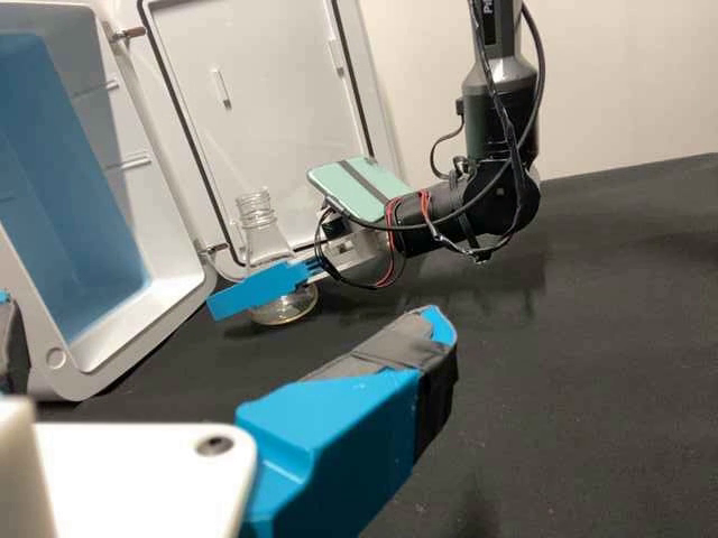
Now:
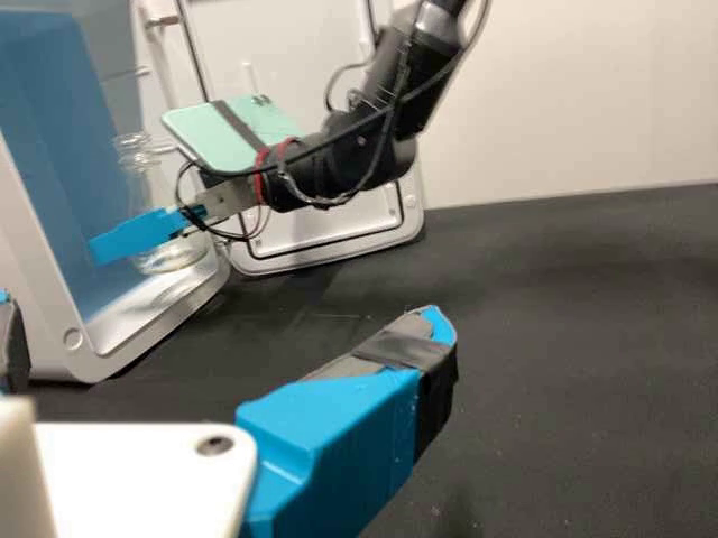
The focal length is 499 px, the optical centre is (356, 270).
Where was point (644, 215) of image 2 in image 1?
[624, 197]
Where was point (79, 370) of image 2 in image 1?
[63, 389]
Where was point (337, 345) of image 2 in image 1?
[321, 347]
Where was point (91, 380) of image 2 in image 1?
[77, 398]
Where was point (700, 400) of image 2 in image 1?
[679, 379]
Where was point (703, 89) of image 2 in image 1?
[676, 66]
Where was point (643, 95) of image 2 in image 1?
[617, 77]
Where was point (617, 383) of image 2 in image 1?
[597, 367]
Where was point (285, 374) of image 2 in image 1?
[270, 380]
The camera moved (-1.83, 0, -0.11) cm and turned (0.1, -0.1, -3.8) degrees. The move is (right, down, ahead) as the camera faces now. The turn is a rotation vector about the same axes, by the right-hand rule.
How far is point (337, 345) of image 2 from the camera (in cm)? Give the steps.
Match in image 1: (321, 347)
Lens distortion: small
Corrected for the turn = (321, 347) rotated by (-0.1, 0.1, 3.8) degrees = (317, 345)
Disparity in x = 317 - 337 = -20 px
Pixels from centre = 317 - 356 = -39 px
Depth = (focal length · move right - pixels from centre · move ahead) / disparity = (499 · (-1.83) - (-39) · (-0.11)) / (-20) = (-913.17 - 4.29) / (-20) = -917.46 / (-20) = 45.9 cm
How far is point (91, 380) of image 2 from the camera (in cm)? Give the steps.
Match in image 1: (77, 398)
Lens distortion: small
Corrected for the turn = (77, 398) rotated by (-0.1, 0.1, 3.8) degrees = (70, 380)
Disparity in x = 70 - 91 = -21 px
Pixels from centre = 70 - 356 = -286 px
Depth = (focal length · move right - pixels from centre · move ahead) / disparity = (499 · (-1.83) - (-286) · (-0.11)) / (-21) = (-913.17 - 31.46) / (-21) = -944.63 / (-21) = 45.0 cm
